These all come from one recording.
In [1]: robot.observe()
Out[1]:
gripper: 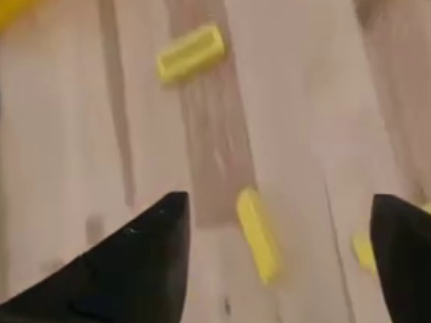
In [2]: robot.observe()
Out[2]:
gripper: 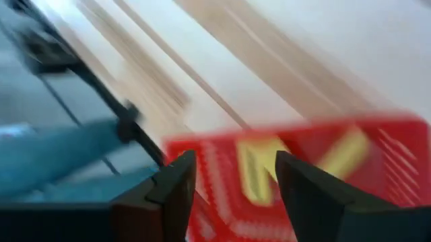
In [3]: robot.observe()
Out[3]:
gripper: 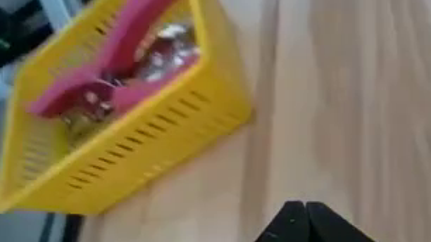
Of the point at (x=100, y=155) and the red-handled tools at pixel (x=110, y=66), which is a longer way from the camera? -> red-handled tools at pixel (x=110, y=66)
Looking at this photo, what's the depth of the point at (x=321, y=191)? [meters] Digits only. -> 0.195
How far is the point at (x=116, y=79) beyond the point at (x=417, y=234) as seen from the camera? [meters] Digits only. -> 0.115
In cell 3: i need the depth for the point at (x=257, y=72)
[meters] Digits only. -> 0.257
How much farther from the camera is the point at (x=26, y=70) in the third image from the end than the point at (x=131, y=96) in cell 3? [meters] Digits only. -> 0.189
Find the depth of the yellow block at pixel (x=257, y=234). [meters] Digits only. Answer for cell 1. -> 0.313
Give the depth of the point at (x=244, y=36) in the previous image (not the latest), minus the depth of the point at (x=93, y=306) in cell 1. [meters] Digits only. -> 0.110
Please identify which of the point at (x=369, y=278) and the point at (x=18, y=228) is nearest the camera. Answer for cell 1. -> point at (x=369, y=278)
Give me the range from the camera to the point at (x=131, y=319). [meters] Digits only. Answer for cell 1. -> 0.068
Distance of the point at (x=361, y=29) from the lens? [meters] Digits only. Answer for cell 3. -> 0.222
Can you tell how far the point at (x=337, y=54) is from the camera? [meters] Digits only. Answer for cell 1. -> 0.334
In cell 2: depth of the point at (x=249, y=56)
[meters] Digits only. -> 0.174
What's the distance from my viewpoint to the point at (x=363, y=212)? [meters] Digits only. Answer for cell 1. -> 0.311
